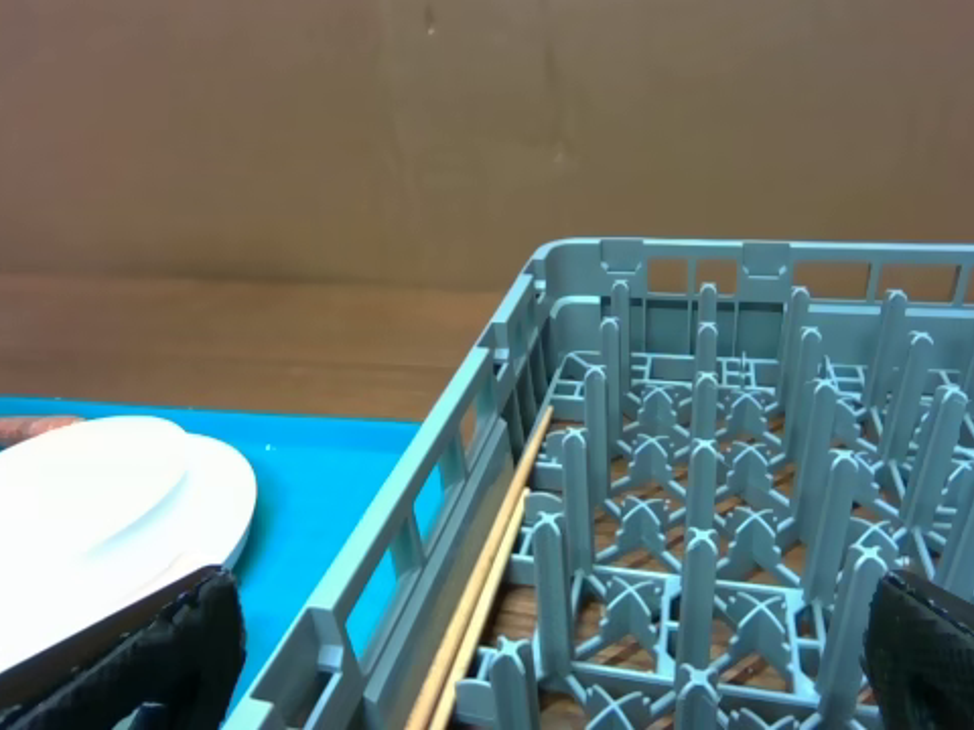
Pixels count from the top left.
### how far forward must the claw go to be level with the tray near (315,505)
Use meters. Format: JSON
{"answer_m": 0.238}

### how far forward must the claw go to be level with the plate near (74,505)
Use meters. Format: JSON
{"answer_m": 0.184}

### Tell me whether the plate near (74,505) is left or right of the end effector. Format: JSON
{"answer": "left"}

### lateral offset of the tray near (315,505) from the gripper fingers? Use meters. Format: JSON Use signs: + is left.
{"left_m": 0.138}

